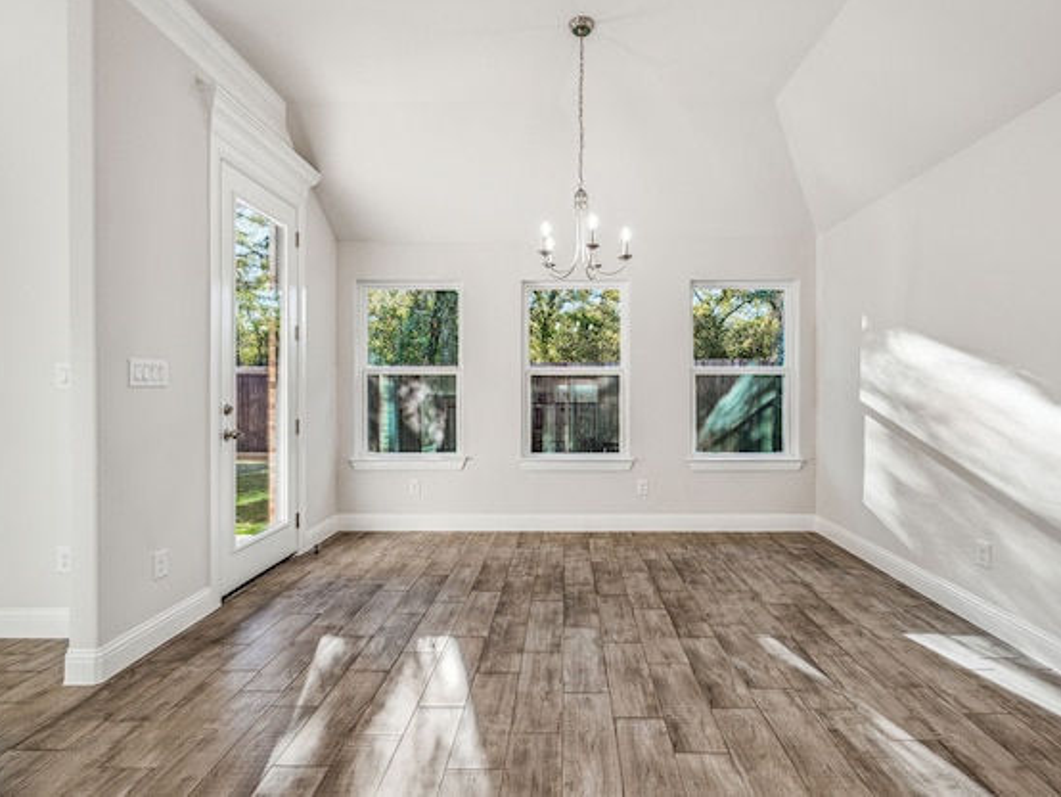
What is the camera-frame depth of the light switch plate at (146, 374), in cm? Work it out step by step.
Opposite edges: (129, 373), (168, 373)
Physical span across the view ≈ 17.5 cm
Apparent span = 168 − 129 = 39 px
Focal length ≈ 570 px
Depth = focal length × physical span ÷ apparent span = 570 × 17.5 ÷ 39 = 255.8 cm
